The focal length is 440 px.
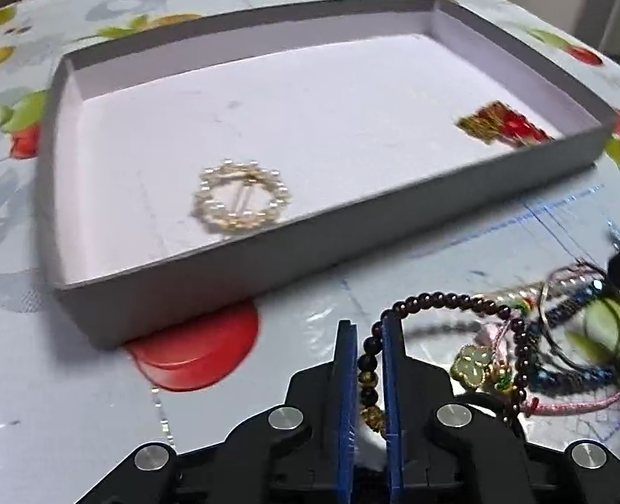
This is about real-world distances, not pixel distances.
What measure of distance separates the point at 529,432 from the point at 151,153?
212 mm

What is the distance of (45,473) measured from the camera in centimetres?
11.3

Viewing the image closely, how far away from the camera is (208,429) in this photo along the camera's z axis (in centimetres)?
13.0

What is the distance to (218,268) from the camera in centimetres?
13.8

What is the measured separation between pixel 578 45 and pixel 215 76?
1.317 ft

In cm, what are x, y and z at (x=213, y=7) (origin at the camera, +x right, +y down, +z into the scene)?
(-10.1, -23.3, 36.9)

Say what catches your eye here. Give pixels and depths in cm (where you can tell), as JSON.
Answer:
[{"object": "round pearl brooch", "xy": [242, 203], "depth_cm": 19.0}, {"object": "grey tray", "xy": [344, 227], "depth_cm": 15.3}, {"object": "dark garnet bead bracelet", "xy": [443, 300]}]

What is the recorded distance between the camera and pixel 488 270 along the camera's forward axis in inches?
6.86

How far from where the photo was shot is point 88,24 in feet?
1.14

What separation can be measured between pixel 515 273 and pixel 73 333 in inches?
7.21

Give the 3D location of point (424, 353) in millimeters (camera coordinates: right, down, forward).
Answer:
(40, 37, 150)

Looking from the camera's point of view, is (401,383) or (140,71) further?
(140,71)

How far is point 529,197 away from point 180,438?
0.20m

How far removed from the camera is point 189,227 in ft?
0.59

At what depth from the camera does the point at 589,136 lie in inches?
7.56

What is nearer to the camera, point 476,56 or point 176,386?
point 176,386

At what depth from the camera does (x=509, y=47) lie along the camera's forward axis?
26.6 centimetres

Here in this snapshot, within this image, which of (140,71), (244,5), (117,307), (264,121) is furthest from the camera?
(244,5)
